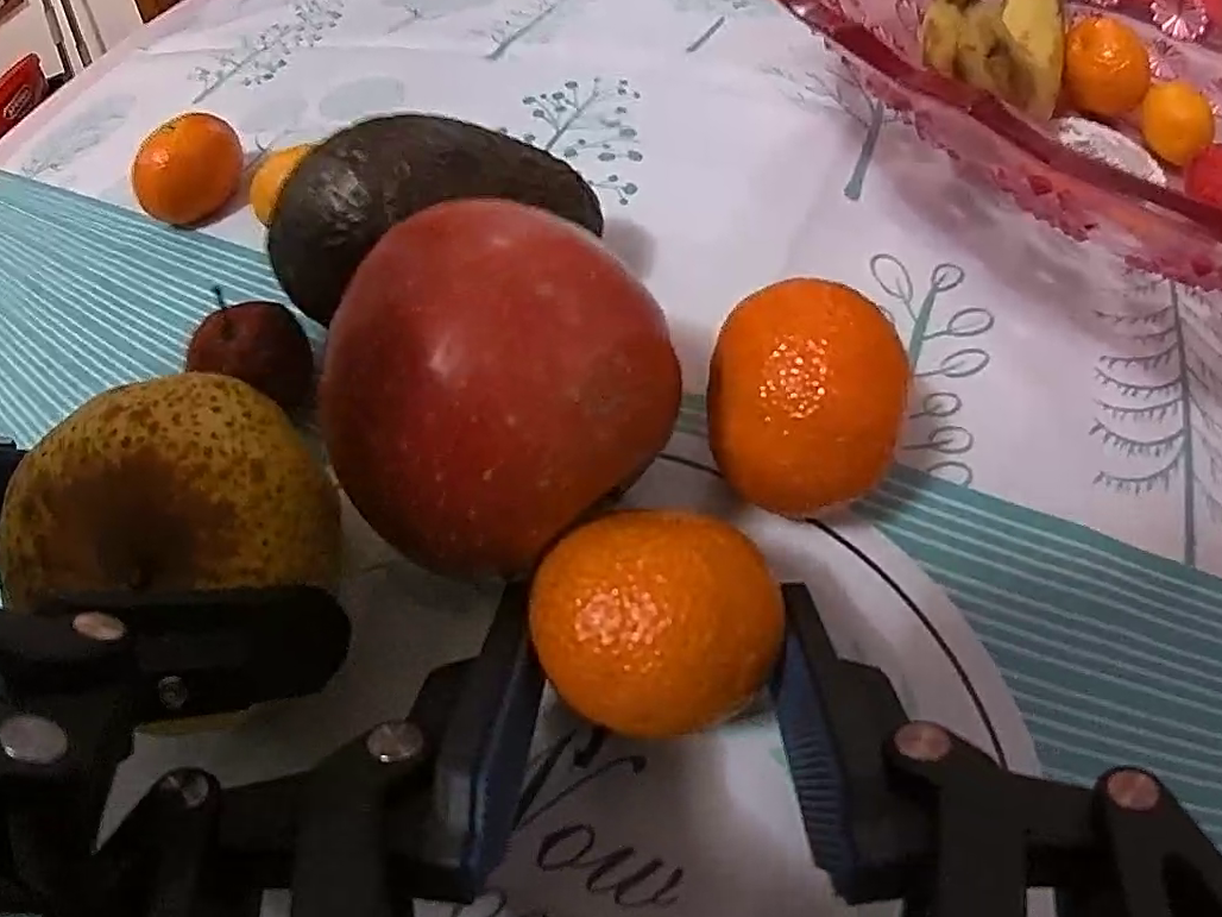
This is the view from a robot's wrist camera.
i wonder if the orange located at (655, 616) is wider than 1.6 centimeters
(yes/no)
Yes.

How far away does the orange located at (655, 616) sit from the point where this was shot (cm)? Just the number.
9.5

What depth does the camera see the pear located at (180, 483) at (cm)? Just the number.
9.5

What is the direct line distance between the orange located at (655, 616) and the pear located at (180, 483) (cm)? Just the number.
7.5

